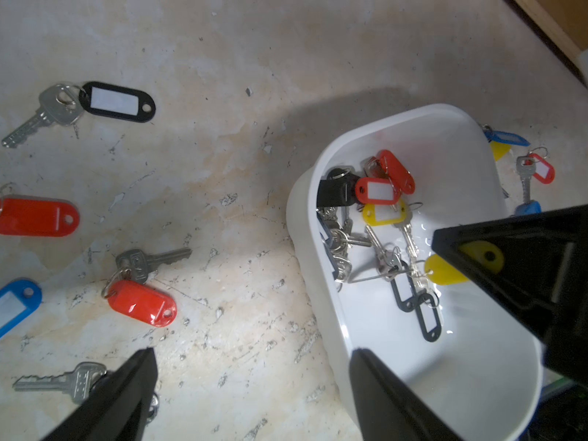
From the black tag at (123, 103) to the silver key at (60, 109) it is 0.040 metres.
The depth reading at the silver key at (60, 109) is 0.168 metres.
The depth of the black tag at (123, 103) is 0.177 metres.
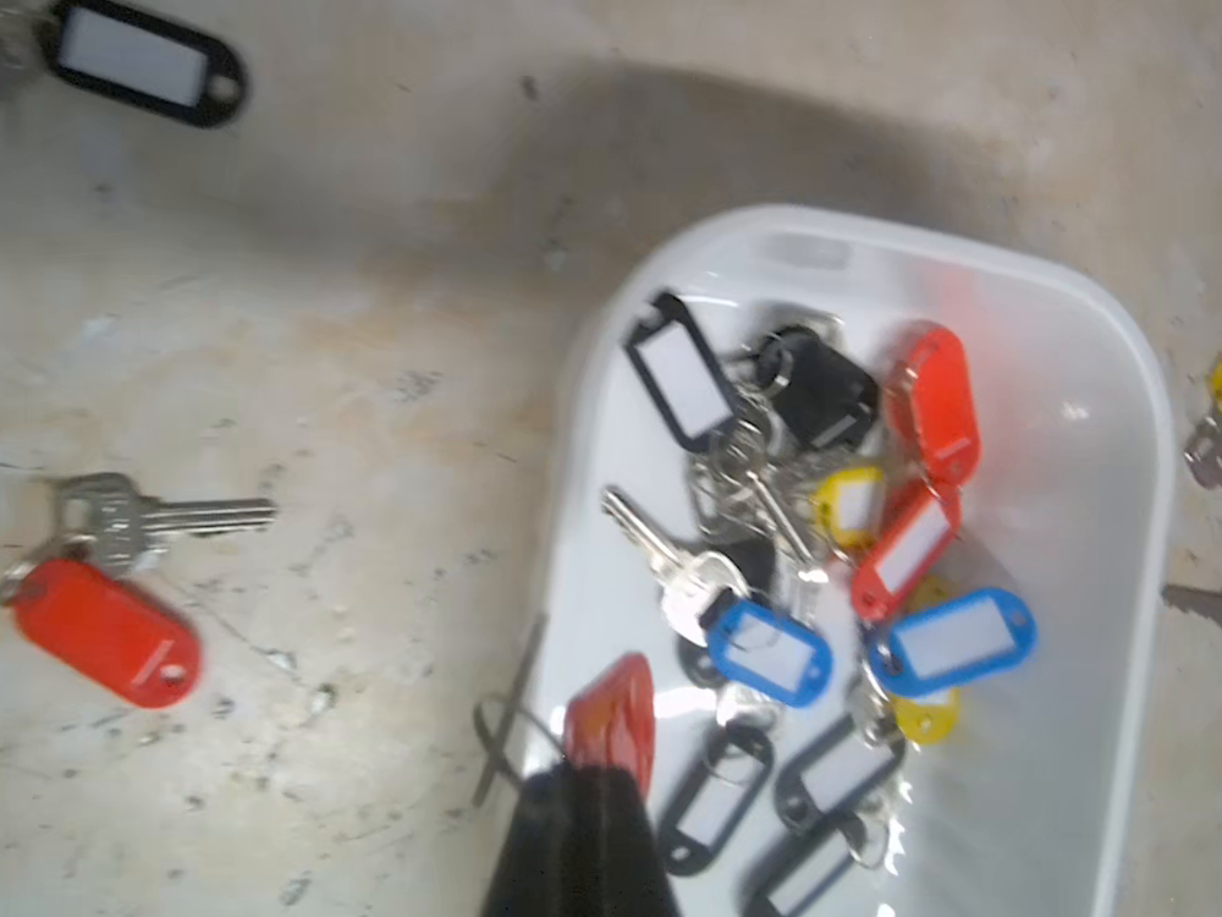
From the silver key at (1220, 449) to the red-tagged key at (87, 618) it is 0.370 metres.
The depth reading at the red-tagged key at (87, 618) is 0.204 metres.
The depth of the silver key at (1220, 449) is 0.302 metres.
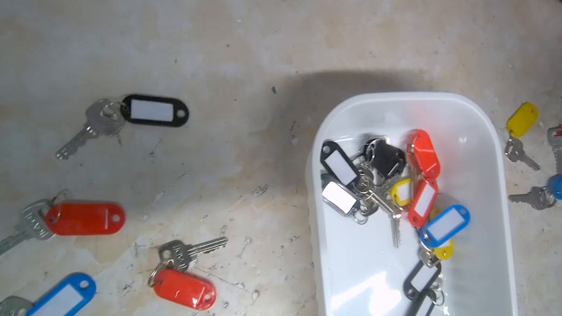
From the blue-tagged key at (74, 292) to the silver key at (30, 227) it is 0.053 metres.
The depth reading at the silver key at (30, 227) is 0.193 metres.
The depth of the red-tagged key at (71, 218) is 0.197 metres.
